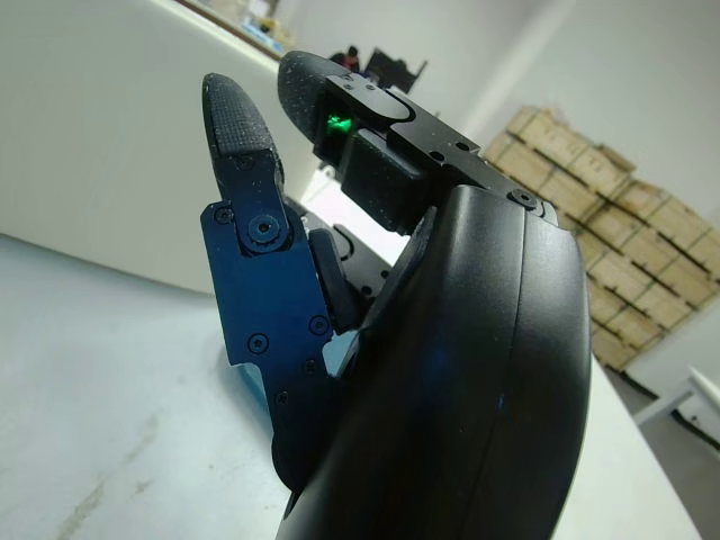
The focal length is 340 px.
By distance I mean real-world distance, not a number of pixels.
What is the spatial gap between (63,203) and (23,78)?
68mm

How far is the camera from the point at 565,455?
51mm

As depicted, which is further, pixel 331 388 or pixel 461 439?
pixel 331 388

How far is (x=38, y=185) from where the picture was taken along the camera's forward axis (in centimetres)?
18.8

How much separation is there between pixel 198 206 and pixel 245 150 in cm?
15.7

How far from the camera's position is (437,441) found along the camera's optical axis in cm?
4.8

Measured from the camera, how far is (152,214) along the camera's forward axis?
21.3 cm

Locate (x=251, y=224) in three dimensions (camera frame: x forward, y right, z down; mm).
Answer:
(75, -22, -9)

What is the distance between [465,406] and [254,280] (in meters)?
0.049

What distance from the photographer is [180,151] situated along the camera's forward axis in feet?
0.640

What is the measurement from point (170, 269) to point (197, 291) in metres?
0.026

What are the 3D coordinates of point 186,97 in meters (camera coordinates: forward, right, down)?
(0.179, -0.086, -0.089)

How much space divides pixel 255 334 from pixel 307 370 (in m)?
0.014

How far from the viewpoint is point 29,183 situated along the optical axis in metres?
0.187

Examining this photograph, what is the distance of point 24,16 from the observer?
5.64 inches

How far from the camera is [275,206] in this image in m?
0.077

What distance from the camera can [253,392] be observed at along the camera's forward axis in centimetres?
21.2

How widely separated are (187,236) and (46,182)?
0.258 feet

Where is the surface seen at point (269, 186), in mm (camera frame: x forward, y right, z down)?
(77, -18, -18)
